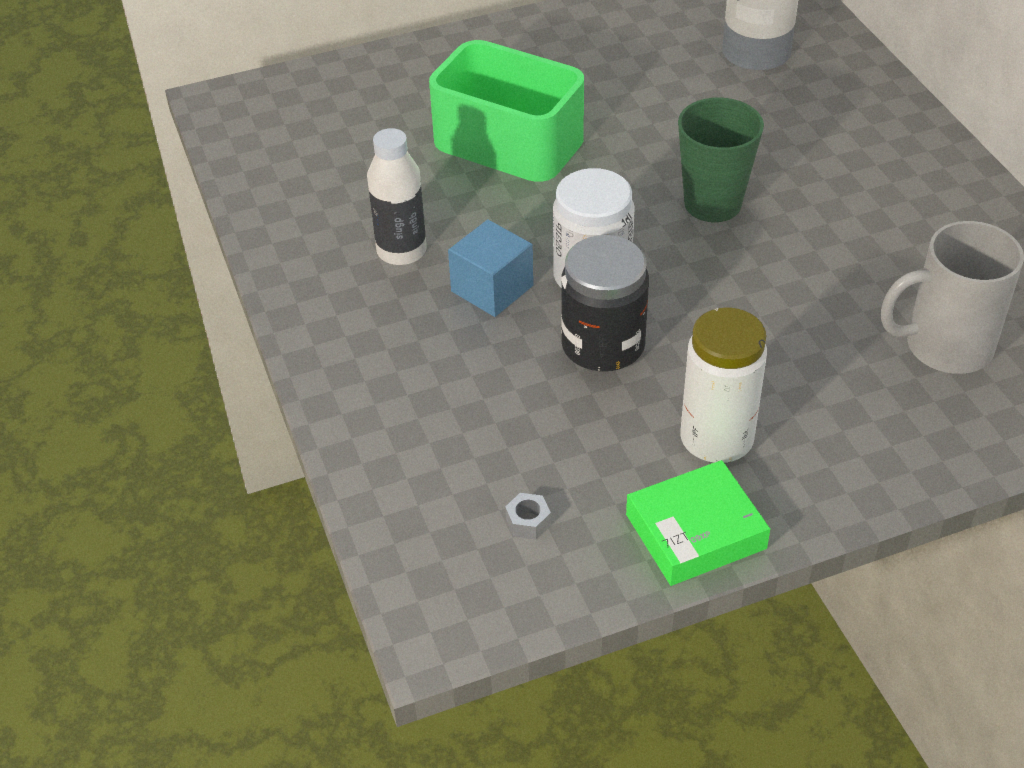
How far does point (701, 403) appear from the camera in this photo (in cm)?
116.5

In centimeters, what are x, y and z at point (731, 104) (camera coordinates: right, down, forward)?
(21.1, -26.8, 139.5)

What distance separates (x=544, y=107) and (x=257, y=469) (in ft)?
3.458

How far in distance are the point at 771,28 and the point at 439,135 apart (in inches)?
14.87

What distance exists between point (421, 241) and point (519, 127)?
156 mm

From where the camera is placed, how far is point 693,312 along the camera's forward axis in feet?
4.390

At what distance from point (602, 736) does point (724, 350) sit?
1100mm

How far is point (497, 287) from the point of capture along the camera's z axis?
4.318 ft

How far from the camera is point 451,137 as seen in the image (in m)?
1.488

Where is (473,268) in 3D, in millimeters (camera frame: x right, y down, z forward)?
(-35, -104, 1315)

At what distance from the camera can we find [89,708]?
2138 mm

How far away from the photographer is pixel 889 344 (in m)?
1.304

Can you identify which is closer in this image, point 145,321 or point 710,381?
point 710,381

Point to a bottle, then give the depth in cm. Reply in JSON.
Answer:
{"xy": [396, 200], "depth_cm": 133.4}

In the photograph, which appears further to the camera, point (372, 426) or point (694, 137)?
point (694, 137)

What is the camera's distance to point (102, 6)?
3.414 meters

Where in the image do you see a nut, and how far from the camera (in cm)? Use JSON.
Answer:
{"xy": [528, 506], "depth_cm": 117.9}

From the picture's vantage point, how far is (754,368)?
1136 mm

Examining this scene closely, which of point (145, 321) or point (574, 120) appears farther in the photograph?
point (145, 321)
